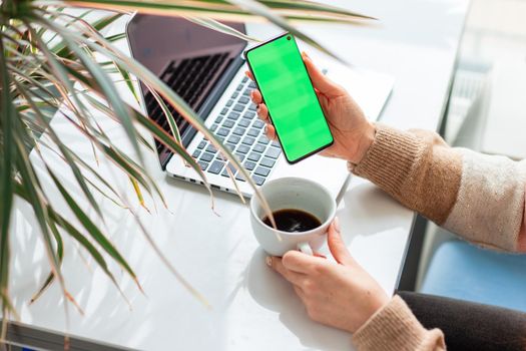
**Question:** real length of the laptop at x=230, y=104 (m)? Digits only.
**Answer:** 0.29

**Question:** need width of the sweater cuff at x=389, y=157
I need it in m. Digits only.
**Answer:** 0.07

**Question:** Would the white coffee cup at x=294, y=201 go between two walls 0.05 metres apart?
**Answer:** No

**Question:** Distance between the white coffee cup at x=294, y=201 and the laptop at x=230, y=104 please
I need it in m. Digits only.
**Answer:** 0.20

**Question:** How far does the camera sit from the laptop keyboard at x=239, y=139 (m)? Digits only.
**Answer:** 1.28

